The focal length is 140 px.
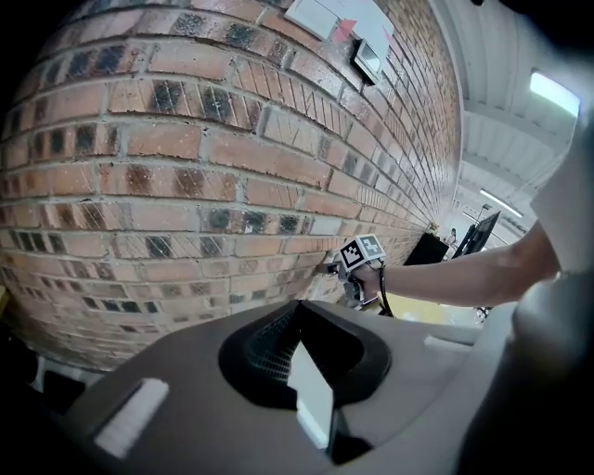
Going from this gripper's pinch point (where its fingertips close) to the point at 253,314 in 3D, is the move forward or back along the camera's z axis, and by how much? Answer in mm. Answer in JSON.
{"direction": "back", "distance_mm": 27}

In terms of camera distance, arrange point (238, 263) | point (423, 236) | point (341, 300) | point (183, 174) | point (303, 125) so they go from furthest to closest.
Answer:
point (423, 236)
point (341, 300)
point (238, 263)
point (303, 125)
point (183, 174)

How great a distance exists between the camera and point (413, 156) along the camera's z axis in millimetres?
452

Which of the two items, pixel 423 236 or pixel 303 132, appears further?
pixel 423 236

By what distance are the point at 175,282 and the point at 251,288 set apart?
195 mm

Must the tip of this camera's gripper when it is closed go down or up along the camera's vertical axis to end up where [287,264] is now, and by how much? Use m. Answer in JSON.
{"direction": "down", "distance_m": 0.029}

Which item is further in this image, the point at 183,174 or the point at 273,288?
the point at 273,288

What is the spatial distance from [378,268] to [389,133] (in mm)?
396

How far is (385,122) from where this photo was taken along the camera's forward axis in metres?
0.291

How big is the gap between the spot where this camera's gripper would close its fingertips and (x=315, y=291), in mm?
525

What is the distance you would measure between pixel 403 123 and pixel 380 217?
1.219 ft

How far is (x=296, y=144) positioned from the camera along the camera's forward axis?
22.7 centimetres

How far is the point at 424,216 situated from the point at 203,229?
172.3 cm

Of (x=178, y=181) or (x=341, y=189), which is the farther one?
(x=341, y=189)

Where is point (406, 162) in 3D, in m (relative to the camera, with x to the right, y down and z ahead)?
(0.438, -0.297, 0.445)

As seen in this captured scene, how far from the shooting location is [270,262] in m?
0.353

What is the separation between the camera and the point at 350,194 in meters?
0.371

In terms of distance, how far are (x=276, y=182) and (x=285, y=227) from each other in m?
0.108

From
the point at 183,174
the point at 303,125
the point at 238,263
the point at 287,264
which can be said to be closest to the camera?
the point at 183,174

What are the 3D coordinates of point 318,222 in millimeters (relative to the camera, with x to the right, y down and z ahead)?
(56, -37, 366)

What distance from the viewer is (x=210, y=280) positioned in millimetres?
286

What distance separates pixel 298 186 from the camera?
278mm

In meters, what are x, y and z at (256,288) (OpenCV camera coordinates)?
(-0.118, 0.150, 0.380)

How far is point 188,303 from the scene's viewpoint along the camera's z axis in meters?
0.282

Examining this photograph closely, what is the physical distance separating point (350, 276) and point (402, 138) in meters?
0.499

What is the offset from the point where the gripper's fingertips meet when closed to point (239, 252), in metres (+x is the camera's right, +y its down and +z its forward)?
(-0.134, -0.017, 0.181)

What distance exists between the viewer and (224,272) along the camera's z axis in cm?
29.5
